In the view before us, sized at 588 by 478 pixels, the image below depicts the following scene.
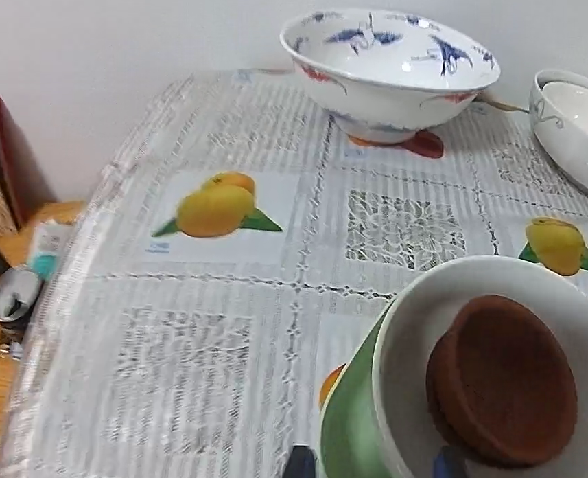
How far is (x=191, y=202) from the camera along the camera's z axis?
30.5 centimetres

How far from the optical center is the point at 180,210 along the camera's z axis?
0.300 m

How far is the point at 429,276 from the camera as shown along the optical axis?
0.529 ft

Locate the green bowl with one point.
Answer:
[373,459]

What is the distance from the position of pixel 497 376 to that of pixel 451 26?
386mm

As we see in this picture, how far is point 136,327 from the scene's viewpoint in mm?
236

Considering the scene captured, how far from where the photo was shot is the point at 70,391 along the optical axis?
20.9cm

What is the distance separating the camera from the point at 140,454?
186mm

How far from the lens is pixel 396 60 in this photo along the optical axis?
0.398 meters

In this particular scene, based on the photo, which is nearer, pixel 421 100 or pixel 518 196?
pixel 421 100

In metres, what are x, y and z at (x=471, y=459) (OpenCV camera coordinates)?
(0.065, 0.080, 0.130)

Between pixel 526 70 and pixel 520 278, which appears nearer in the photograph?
pixel 520 278

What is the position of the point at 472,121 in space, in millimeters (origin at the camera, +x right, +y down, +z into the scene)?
(174, -129, 399)

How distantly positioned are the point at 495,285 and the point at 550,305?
29 mm

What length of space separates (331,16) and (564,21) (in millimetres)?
247

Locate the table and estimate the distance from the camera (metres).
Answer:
(215,314), 0.239 metres

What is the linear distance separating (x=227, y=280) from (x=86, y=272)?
10.4 cm

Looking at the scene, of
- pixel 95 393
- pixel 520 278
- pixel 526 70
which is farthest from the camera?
pixel 526 70

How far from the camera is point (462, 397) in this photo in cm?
12.9
